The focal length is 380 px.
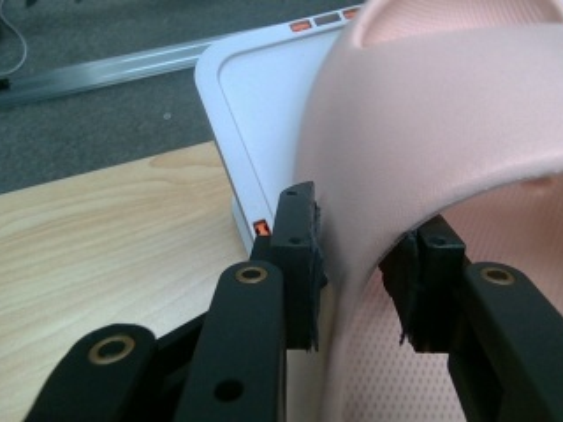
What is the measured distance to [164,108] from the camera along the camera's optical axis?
1111mm

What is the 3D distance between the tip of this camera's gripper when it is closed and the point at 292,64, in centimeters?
9.0

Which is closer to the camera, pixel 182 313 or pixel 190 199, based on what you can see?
pixel 182 313

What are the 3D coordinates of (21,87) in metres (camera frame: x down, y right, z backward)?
(-0.347, -0.723, -1.121)

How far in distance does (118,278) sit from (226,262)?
82 mm

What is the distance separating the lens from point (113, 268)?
30.6cm

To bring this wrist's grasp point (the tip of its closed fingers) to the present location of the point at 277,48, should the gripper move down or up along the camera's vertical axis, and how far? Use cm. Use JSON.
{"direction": "up", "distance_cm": 7.5}

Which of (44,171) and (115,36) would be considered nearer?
(44,171)

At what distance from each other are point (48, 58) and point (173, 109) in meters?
0.400

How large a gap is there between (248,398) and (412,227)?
0.166 ft

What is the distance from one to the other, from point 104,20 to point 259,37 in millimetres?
1263

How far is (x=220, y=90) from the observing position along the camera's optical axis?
162 millimetres

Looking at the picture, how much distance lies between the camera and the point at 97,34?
118.4cm

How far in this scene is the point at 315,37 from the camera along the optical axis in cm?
17.5

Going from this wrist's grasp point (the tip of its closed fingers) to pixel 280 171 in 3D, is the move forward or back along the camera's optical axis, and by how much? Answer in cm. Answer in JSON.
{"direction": "forward", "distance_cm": 4.0}

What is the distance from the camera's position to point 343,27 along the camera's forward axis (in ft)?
0.579

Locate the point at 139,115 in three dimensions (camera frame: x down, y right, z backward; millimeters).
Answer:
(-269, -394, -1102)

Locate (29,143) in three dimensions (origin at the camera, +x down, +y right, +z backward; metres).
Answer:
(-0.181, -0.669, -1.066)

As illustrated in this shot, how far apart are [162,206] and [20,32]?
1210 mm

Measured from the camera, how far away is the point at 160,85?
1.134 m

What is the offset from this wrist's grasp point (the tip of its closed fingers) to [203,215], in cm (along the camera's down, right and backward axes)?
(0.2, -8.2, -21.0)

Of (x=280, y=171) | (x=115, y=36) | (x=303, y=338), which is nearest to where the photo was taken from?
(x=303, y=338)

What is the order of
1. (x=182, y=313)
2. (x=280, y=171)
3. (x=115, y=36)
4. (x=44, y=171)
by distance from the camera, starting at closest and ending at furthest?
1. (x=280, y=171)
2. (x=182, y=313)
3. (x=44, y=171)
4. (x=115, y=36)

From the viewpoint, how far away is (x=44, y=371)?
281 millimetres

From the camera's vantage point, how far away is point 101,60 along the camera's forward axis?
1.154 meters

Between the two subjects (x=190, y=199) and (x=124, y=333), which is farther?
(x=190, y=199)

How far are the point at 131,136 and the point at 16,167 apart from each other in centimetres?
29.2
